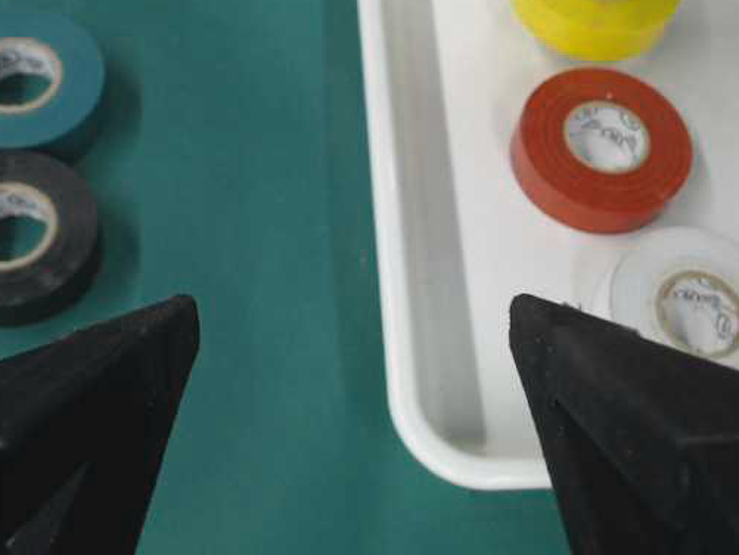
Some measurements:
Along the camera's viewing axis, the surface at column 586, row 458 is 12.8 centimetres out.
The surface at column 65, row 83 lies at roughly 37.8 centimetres from the camera.
The vector from the surface at column 586, row 458 to the surface at column 578, row 87 has a length of 29.9 centimetres.
The z-distance from the camera to the surface at column 531, row 430 is 35.1 centimetres.
A straight line from the surface at column 531, row 430 to the surface at column 658, row 202 would be 10.7 centimetres long.
The depth of the surface at column 266, row 427 is 34.0 centimetres.
The 3D distance between the surface at column 266, row 427 and the surface at column 221, row 264 comes to 6.7 centimetres.
